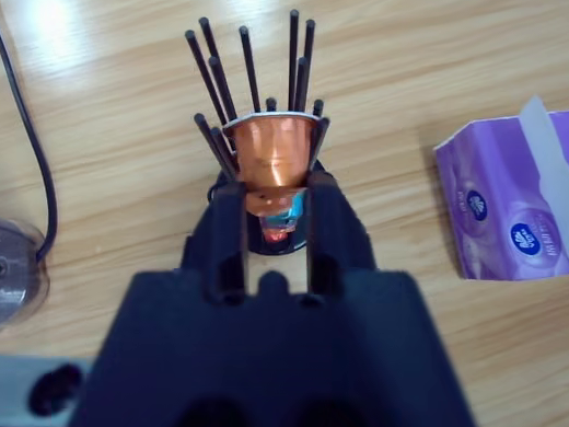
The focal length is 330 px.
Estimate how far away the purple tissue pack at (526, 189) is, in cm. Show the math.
Real size: about 11.8 cm
Edge pixels: (512, 118), (545, 277)
Size in pixels = sqrt((545 - 512)^2 + (277 - 118)^2) = 162 px
Distance = focal length * real size / size in pixels = 330 * 11.8 / 162 = 24.0 cm
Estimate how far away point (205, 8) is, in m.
0.36
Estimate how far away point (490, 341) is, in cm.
27.3
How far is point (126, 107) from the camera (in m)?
0.33
